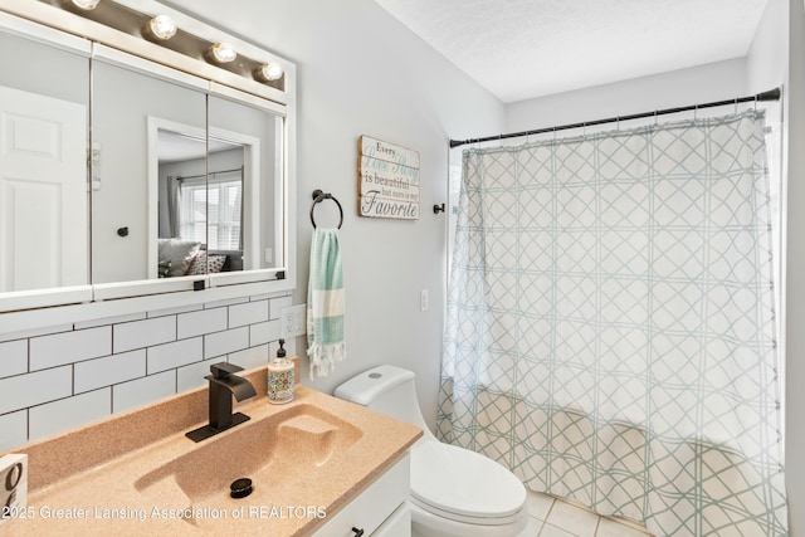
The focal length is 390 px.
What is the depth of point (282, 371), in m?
1.26
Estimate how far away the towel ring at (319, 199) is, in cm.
146.7
